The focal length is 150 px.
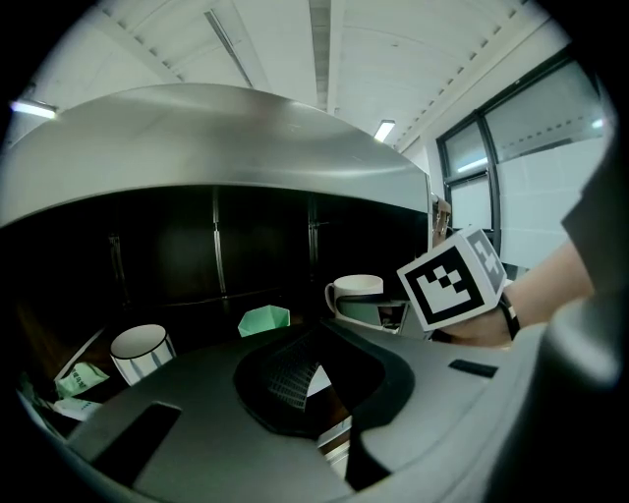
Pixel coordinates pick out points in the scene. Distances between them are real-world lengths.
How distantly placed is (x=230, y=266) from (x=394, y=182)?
50.9cm

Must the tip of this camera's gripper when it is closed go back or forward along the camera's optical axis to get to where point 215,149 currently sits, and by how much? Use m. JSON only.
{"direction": "back", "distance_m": 0.042}

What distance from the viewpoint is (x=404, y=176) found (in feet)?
0.580

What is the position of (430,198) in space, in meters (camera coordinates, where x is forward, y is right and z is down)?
(0.235, 0.221, -0.099)

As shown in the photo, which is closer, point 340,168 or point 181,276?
point 340,168

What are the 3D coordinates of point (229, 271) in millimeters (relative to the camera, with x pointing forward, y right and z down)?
(459, -294, 72)

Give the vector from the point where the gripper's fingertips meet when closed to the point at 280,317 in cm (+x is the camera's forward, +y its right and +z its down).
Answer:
(9.5, -6.0, 4.6)

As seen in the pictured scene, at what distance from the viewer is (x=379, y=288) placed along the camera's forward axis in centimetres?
21.2

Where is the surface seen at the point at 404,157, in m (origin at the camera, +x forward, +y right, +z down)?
(0.174, 0.127, -0.133)

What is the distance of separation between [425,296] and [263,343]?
0.423 feet

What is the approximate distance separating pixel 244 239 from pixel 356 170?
456mm

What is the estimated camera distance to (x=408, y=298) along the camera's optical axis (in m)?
0.129

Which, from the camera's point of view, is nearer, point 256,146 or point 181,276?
point 256,146

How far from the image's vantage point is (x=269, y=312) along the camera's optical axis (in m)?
0.209

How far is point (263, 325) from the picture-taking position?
202 mm

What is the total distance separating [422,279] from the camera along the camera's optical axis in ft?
0.365

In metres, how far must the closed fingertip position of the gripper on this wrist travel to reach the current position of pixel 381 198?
0.135

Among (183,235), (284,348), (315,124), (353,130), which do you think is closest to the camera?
(284,348)

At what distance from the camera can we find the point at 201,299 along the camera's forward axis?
40.6cm

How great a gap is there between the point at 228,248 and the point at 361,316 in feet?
1.497

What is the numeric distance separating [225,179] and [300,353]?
4.49 inches

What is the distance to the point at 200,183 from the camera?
0.221ft

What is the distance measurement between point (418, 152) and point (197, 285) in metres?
3.746

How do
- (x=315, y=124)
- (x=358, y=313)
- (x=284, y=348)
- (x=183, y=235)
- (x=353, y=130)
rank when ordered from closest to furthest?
(x=284, y=348)
(x=315, y=124)
(x=353, y=130)
(x=358, y=313)
(x=183, y=235)

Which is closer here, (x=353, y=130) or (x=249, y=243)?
(x=353, y=130)

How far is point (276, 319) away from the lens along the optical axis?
0.687 feet

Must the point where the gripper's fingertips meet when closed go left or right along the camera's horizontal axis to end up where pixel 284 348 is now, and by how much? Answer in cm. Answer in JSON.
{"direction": "left", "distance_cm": 2.5}
